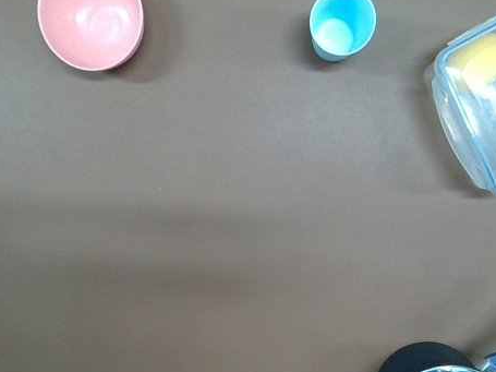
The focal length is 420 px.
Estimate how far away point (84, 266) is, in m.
0.638
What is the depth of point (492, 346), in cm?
63.5
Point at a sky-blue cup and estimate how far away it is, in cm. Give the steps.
Pixel: (342, 13)
Edges: (312, 36), (373, 5)
Apparent span = √((373 − 312)² + (36 − 5)²) = 68 px
Real span ≈ 8.5 cm
Depth = focal length × real span / apparent span = 420 × 8.5 / 68 = 52.5 cm
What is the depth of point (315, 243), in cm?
61.8
